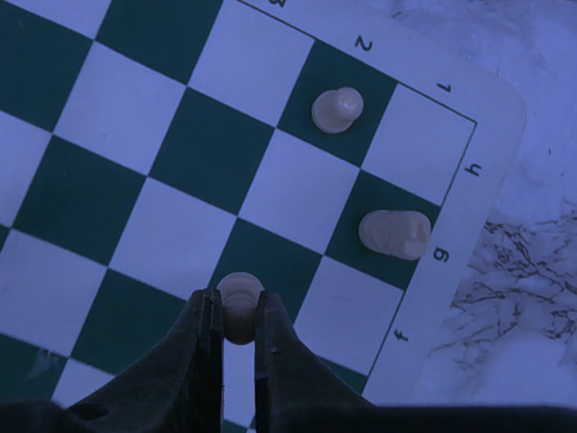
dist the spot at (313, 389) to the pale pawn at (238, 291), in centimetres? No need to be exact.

Around 7 cm.

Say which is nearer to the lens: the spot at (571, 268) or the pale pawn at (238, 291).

The pale pawn at (238, 291).

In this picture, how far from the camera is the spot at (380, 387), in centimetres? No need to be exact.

Around 23 cm.

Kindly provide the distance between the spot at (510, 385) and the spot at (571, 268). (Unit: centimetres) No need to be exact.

Around 6 cm.

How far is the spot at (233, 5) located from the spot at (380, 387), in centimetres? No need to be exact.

Around 16 cm.

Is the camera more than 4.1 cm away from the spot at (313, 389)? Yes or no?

Yes.

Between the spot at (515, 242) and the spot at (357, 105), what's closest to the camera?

The spot at (357, 105).

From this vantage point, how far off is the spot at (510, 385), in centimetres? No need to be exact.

Around 24 cm.

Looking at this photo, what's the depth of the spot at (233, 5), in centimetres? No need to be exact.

Around 21 cm.

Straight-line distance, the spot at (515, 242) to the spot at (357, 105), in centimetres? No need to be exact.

Around 10 cm.

